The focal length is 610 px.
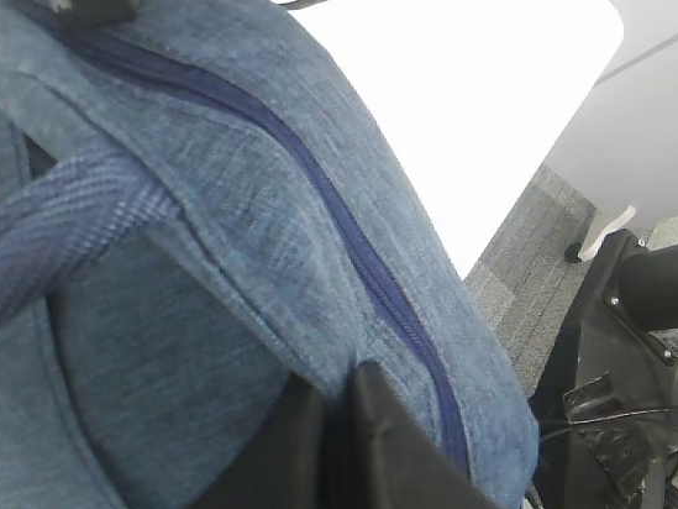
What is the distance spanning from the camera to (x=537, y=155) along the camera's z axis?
0.576 metres

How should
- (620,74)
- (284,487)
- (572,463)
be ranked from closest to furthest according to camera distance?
1. (284,487)
2. (572,463)
3. (620,74)

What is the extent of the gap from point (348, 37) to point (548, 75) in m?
0.227

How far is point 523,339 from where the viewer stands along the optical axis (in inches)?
56.80

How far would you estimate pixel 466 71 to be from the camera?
55.2cm

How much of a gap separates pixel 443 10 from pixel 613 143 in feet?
2.824

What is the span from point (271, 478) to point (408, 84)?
475mm

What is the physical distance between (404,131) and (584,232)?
48.80 inches

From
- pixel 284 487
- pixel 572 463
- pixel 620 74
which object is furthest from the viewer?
pixel 620 74

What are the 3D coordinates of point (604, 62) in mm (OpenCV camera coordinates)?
(280, -203, 650)

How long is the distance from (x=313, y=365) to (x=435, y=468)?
0.086 ft

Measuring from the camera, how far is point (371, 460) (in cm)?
8.2

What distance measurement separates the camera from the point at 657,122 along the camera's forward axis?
1.159 m

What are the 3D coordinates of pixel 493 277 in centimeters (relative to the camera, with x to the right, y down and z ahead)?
(36.3, 5.4, 143.9)

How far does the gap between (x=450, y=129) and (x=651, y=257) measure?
0.684 ft

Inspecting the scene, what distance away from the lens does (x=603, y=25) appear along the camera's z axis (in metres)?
0.660

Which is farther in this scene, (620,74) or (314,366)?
(620,74)

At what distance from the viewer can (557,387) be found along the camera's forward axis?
1.799 ft

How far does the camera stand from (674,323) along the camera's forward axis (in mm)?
519

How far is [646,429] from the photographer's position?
553 millimetres

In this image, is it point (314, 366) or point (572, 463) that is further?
point (572, 463)

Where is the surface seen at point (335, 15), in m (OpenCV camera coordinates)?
(-0.003, -0.195, 0.495)

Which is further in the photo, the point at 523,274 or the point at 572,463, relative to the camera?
the point at 523,274
